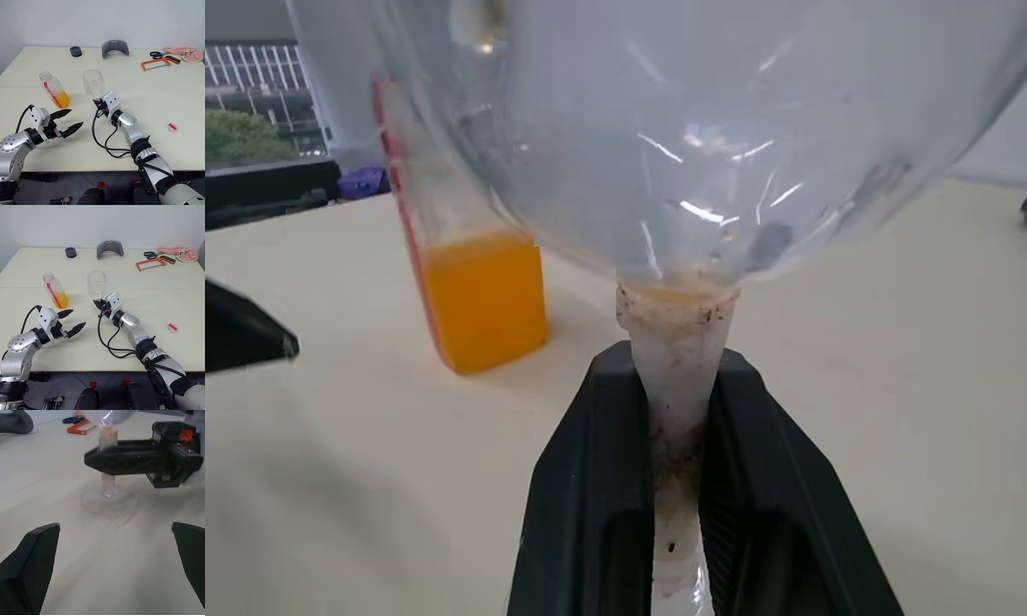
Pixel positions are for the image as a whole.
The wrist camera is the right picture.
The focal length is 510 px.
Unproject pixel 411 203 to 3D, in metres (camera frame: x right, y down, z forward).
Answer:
(-0.087, -0.047, 0.224)

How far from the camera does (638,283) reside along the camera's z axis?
0.066 metres

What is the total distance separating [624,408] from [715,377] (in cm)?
1.5

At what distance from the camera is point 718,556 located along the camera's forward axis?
0.069 meters

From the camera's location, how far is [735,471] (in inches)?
2.50

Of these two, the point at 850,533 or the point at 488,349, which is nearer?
the point at 850,533

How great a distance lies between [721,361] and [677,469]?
1.8 cm

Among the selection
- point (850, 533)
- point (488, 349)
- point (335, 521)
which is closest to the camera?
point (850, 533)

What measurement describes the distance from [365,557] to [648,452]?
14.9 cm

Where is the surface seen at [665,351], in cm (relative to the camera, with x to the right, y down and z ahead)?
(0.8, 0.6, 6.9)

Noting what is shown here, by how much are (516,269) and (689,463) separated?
0.193 metres

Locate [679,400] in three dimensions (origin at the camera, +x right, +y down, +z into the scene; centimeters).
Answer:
(1.0, 1.3, 7.2)

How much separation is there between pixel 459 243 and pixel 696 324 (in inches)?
7.55

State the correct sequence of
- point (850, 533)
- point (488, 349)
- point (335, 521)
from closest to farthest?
1. point (850, 533)
2. point (335, 521)
3. point (488, 349)

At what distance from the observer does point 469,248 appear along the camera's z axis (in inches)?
9.42

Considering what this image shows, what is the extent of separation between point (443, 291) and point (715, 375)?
19.3 cm

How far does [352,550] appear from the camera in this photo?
0.170m

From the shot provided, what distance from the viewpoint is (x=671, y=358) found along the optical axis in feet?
0.227

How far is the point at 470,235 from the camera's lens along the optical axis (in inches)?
9.36

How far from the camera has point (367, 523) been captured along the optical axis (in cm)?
18.0

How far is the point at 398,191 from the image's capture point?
0.224 meters

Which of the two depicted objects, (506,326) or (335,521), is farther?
(506,326)

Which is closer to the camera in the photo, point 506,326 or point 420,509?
point 420,509
